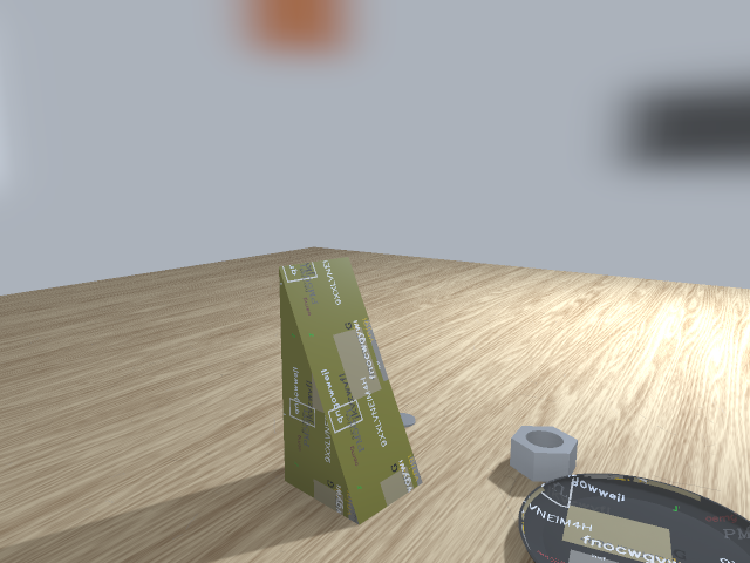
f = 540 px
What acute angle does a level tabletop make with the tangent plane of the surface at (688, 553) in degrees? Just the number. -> 0
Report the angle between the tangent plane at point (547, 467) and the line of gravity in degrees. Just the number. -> 0
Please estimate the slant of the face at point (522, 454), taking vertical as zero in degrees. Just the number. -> 1
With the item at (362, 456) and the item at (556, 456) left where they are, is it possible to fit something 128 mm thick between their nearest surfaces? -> no
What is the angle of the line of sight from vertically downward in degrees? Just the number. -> 79
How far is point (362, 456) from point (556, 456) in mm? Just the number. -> 126
